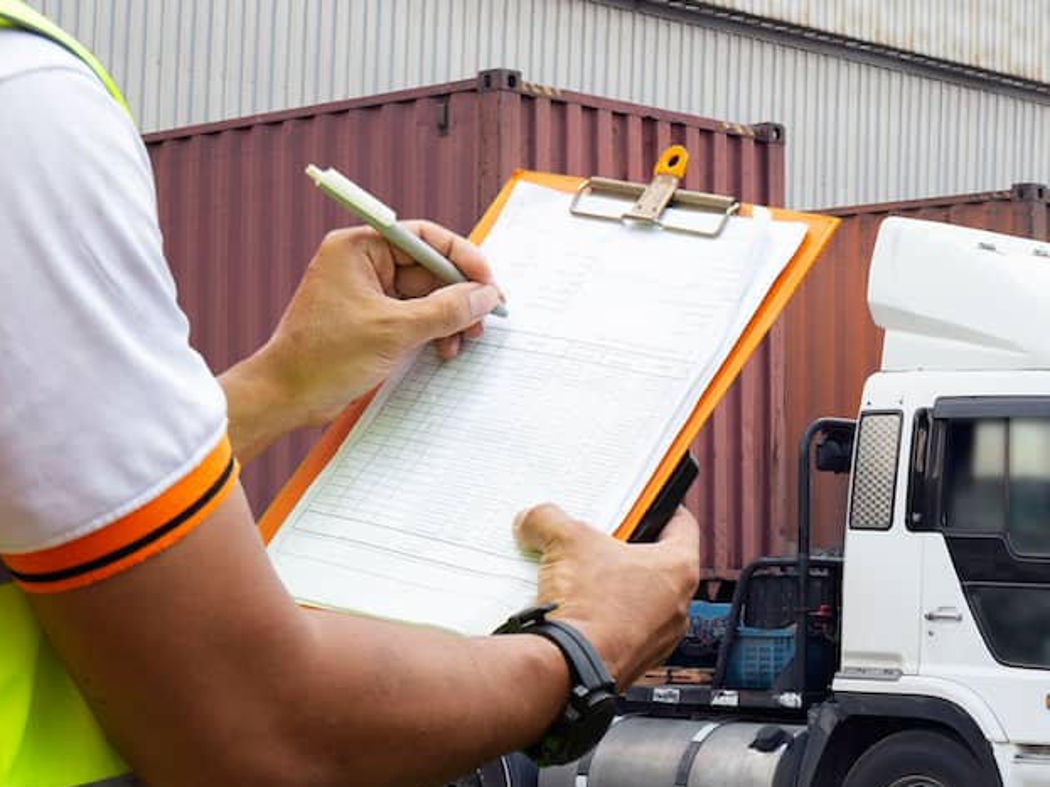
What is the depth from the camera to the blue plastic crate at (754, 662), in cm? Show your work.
Edge pixels: (723, 658), (793, 658)
Actual span across the line of sight ≈ 32.1 cm
Span in the image = 793 − 723 = 70 px
Focal length ≈ 2400 px
Depth = focal length × actual span / span in the image = 2400 × 32.1 / 70 = 1100.6 cm
